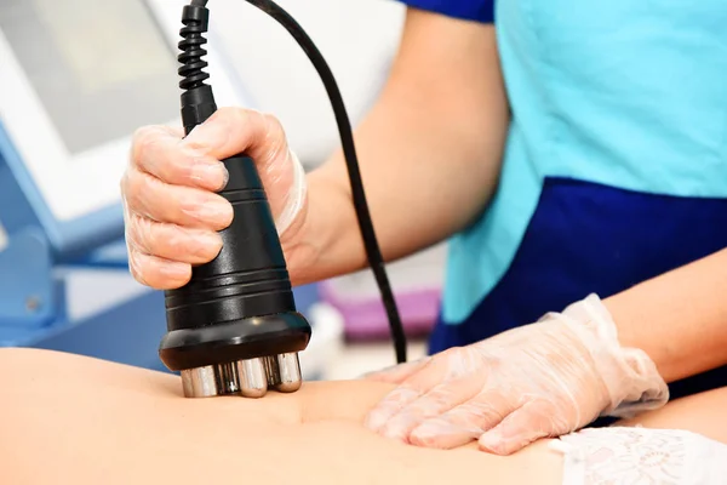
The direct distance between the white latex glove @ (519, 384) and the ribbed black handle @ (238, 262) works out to 0.18 m.
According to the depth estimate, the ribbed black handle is 0.76 m from the camera.
